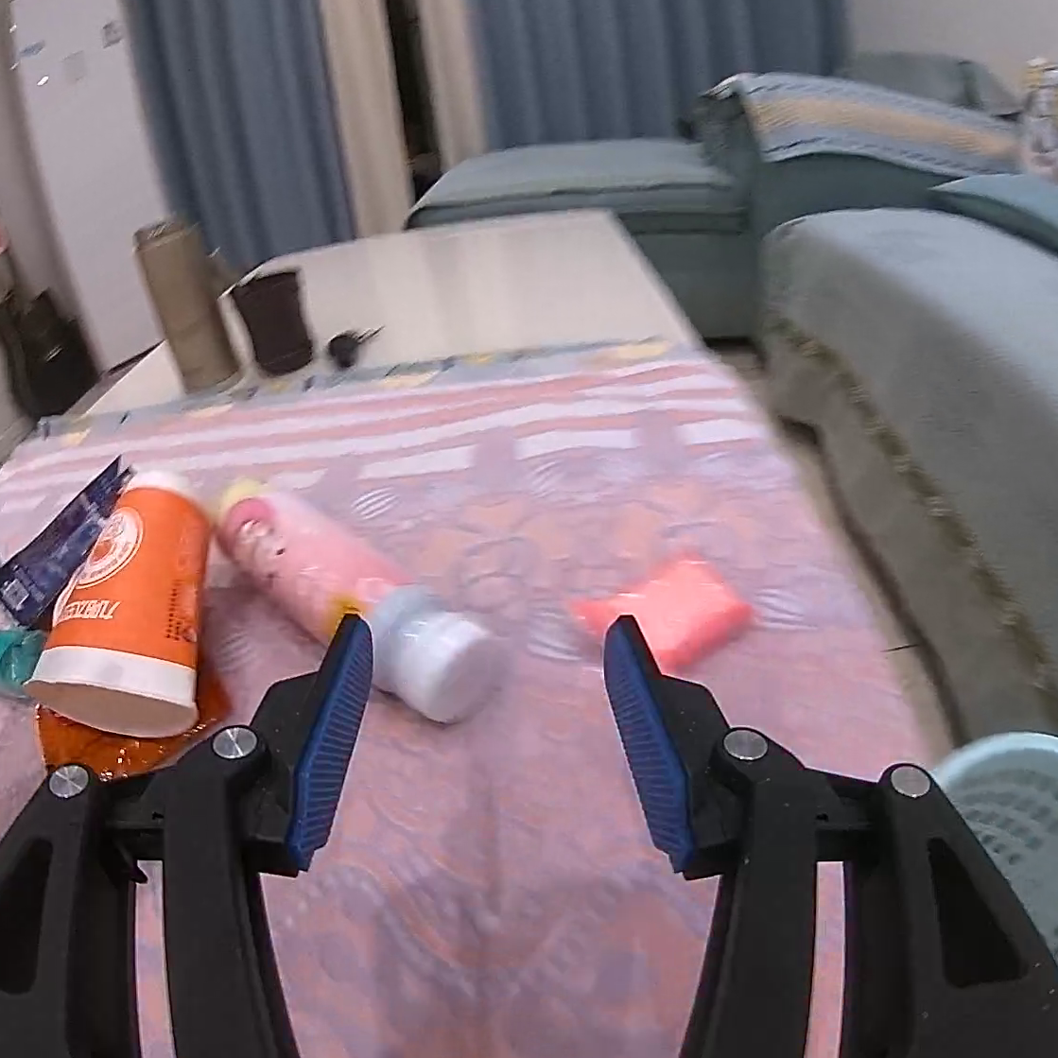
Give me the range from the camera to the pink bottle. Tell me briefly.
The camera sees the pink bottle at a depth of 7.8 in.

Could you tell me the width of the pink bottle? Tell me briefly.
The physical width of the pink bottle comes out to 1.7 in.

